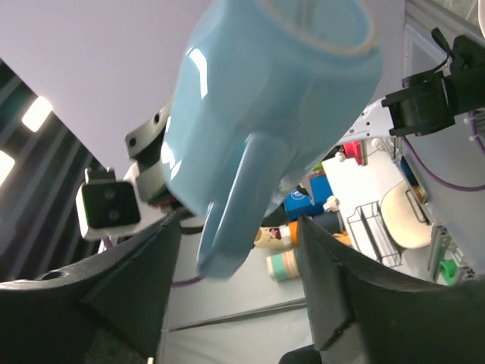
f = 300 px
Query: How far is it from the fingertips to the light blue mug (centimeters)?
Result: Roughly 7.9 centimetres.
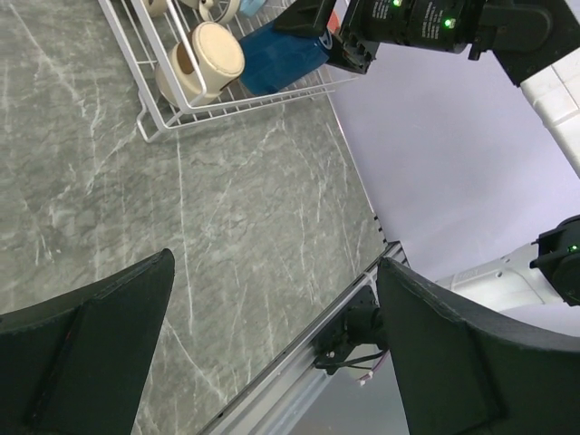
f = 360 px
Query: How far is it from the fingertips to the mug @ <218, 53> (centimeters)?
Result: Roughly 31.4 centimetres.
